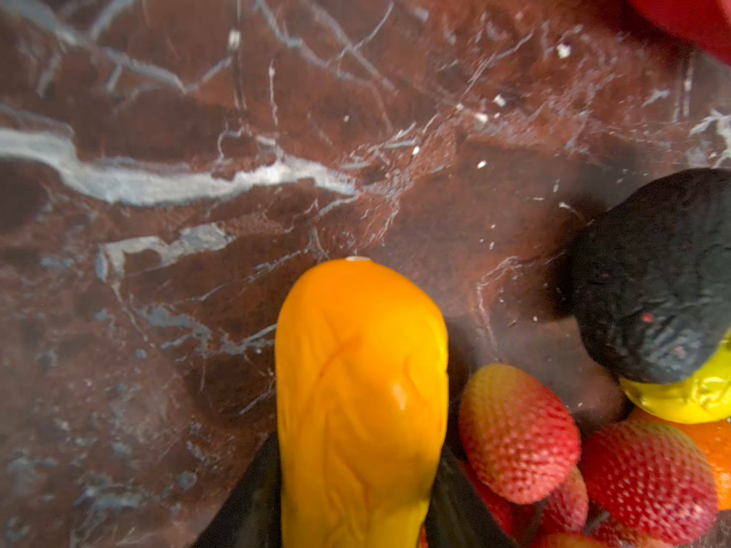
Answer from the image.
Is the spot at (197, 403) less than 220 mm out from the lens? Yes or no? yes
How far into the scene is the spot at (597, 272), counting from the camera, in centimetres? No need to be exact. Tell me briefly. Measured from the camera, the spot at (597, 272) is 12 cm away.
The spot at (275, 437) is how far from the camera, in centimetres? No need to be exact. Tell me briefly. From the viewpoint of this photo, the spot at (275, 437) is 9 cm away.
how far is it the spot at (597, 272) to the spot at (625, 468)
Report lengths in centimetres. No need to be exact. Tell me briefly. The estimated distance from the spot at (625, 468) to the spot at (597, 272) is 7 cm.
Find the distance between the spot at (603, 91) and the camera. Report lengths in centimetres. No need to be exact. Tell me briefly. From where the picture was taken, the spot at (603, 91) is about 15 cm away.
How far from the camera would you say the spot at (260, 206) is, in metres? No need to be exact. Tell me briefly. The estimated depth of the spot at (260, 206) from the camera is 0.10 m.
